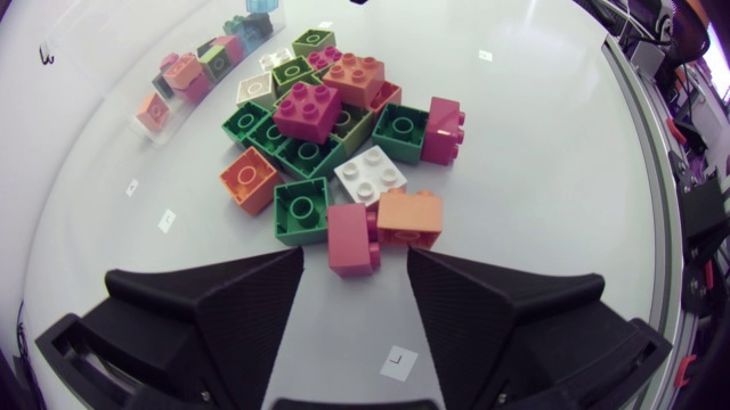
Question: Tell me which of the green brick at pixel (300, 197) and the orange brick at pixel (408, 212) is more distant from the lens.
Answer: It's the green brick.

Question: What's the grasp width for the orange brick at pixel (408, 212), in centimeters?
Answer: Just about 3.1 cm.

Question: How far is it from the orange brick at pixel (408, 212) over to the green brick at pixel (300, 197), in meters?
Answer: approx 0.062 m

